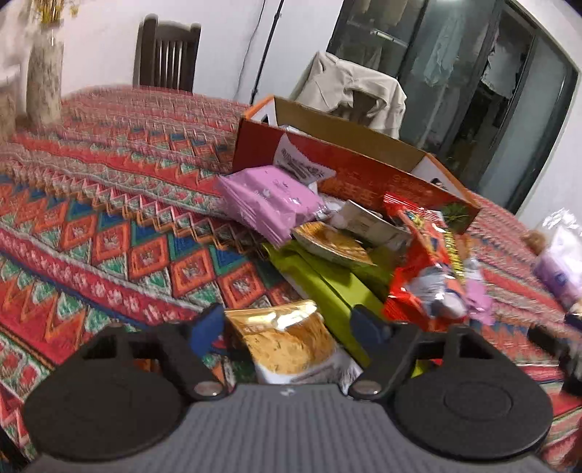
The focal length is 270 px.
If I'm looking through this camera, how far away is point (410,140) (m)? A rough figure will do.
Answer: Looks like 2.32 m.
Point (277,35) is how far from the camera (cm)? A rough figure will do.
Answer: I'd estimate 137 cm.
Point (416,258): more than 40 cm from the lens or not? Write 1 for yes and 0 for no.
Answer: 0
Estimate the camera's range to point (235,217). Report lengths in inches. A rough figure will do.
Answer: 9 in from the camera.
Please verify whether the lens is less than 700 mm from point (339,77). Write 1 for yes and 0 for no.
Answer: 0
